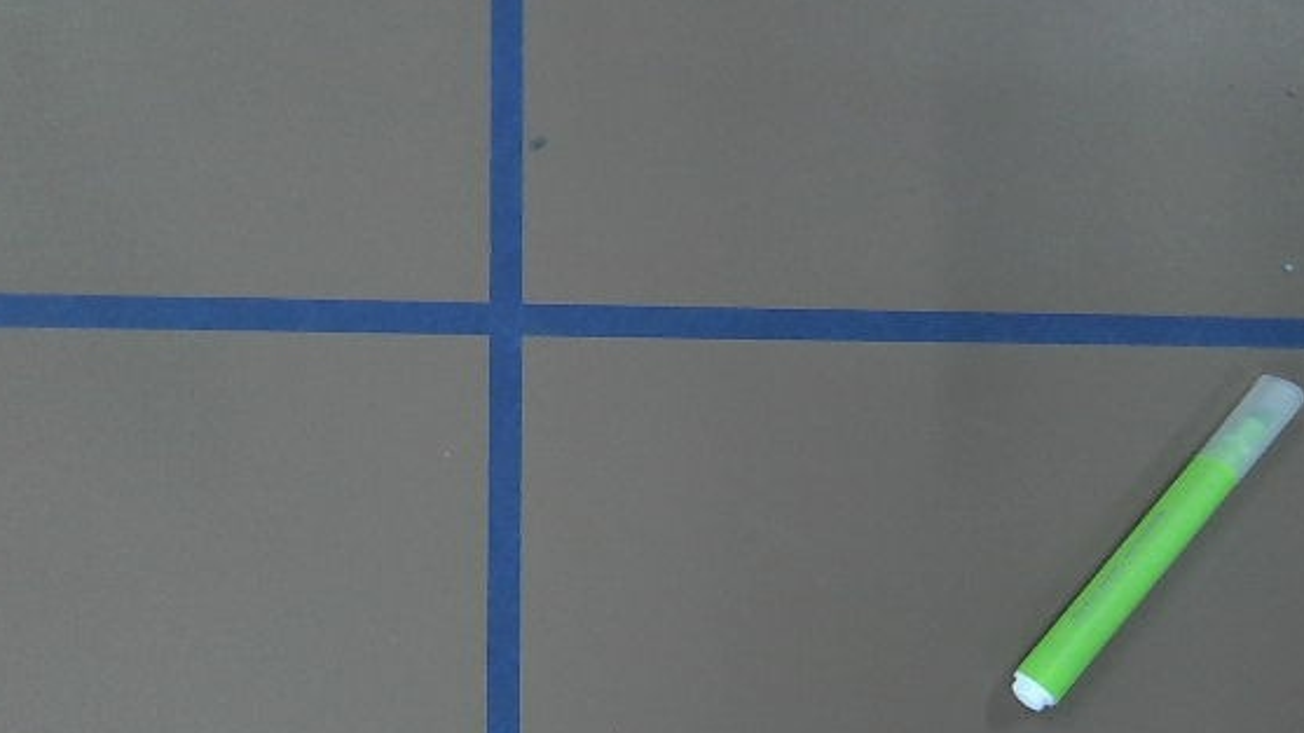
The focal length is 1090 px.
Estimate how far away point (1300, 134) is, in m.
0.361
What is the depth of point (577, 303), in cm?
33.9
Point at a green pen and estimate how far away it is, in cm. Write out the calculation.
Position in the image: (1162, 535)
Edge pixels: (1024, 701), (1289, 382)
Apparent size = √((1289 − 1024)² + (701 − 382)²) = 415 px
Actual size ≈ 13.4 cm
Depth = focal length × actual size / apparent size = 1090 × 13.4 / 415 = 35.2 cm
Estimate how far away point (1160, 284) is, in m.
0.356
